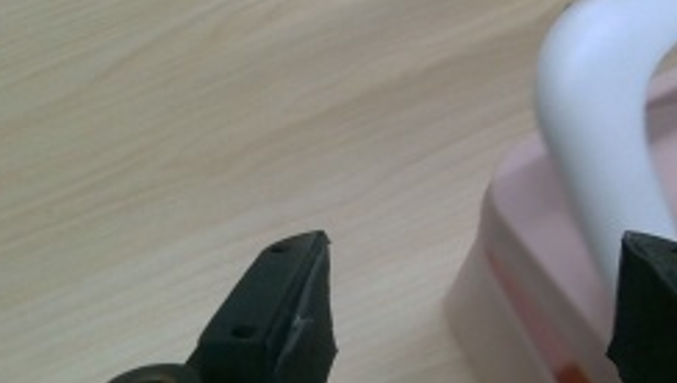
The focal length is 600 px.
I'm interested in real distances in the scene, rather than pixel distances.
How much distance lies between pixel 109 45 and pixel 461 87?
20.3 centimetres

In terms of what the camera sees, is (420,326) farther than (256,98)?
No

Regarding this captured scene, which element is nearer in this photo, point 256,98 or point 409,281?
point 409,281

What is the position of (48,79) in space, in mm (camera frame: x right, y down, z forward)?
(-159, -61, 362)

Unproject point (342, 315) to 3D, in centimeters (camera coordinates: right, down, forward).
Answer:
(0.3, 6.4, 30.9)

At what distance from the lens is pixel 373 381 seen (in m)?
0.297

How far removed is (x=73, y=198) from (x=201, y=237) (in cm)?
7.1

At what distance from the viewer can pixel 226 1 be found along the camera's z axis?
0.377 m

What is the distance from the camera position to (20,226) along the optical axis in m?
0.333

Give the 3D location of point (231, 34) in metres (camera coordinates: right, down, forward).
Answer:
(-0.060, -0.090, 0.369)

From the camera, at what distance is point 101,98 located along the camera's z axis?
0.357 meters

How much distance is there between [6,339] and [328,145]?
188mm

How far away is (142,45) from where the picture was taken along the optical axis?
0.368 meters

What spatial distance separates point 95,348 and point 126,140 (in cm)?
11.2

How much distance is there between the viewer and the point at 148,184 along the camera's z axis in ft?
1.110

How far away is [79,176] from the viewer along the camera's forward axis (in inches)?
13.44

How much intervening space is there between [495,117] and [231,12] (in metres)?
0.167

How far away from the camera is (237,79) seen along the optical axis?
1.178 feet

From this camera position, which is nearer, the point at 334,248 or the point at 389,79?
the point at 334,248

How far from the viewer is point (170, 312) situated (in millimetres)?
313

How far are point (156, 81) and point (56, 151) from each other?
0.065 meters
